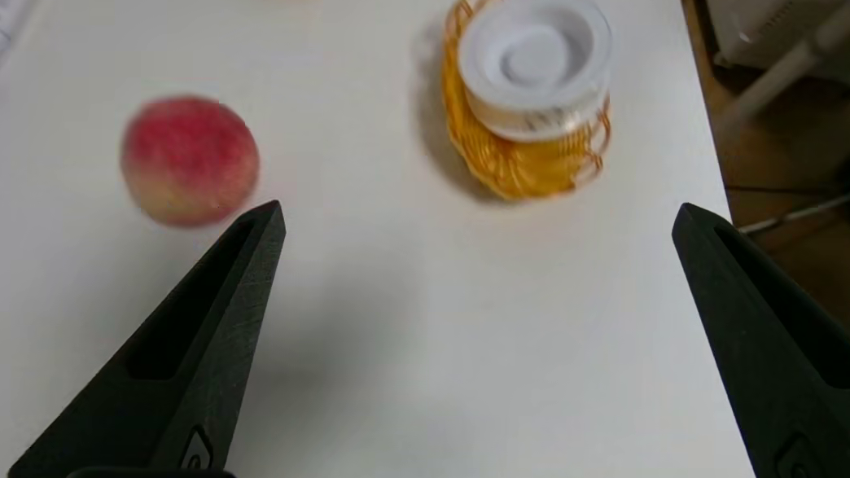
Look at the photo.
1. Using the camera axes x right, y down, z forward, what are the x, y, z coordinates of the peach in m?
(-0.129, -0.044, 0.279)
